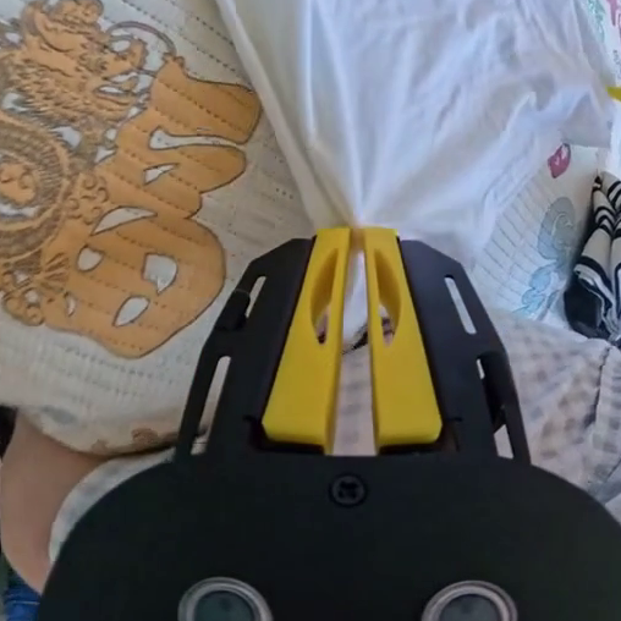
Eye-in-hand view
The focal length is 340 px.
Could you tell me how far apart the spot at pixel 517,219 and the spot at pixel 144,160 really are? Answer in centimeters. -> 34.1 centimeters.
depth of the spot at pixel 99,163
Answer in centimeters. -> 15.0 centimeters.
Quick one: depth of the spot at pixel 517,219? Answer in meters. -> 0.306 meters.
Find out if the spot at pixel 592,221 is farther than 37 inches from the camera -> Nope.
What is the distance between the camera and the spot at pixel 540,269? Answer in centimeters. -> 36.8 centimeters.
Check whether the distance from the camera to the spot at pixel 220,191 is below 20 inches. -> Yep.
